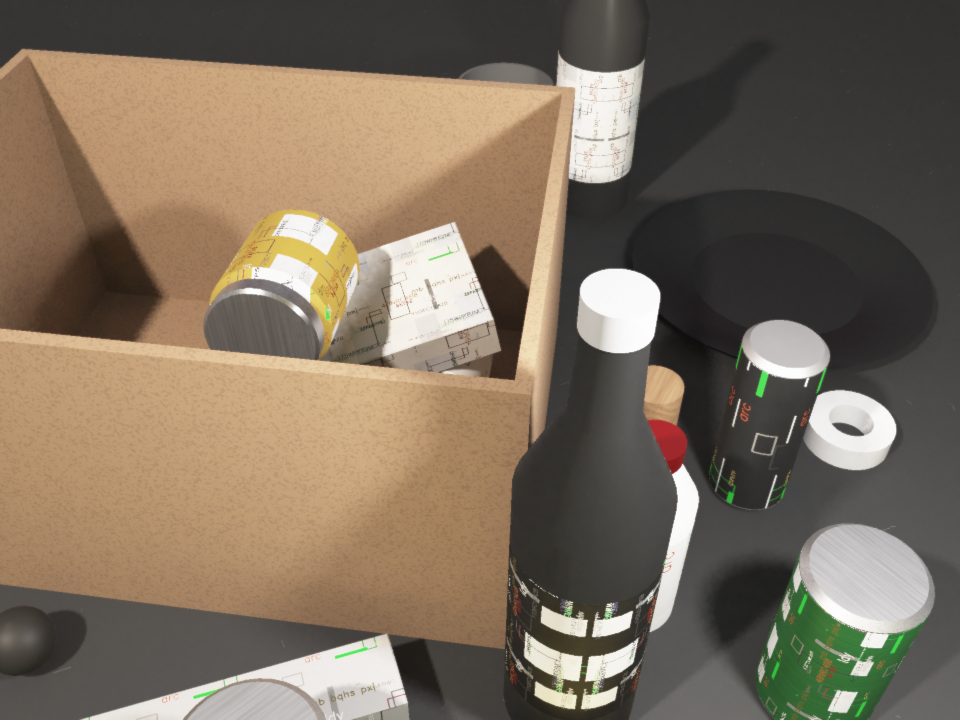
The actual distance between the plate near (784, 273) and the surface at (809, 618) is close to 43.8 centimeters.
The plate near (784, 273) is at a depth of 85.8 centimeters.
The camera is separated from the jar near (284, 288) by 55.5 centimeters.
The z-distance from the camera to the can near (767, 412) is 60.0 centimeters.
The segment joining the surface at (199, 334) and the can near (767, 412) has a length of 45.9 centimeters.
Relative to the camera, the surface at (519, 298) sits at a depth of 77.7 centimeters.
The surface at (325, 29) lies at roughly 123.7 centimeters from the camera.
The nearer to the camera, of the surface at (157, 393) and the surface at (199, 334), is the surface at (157, 393).
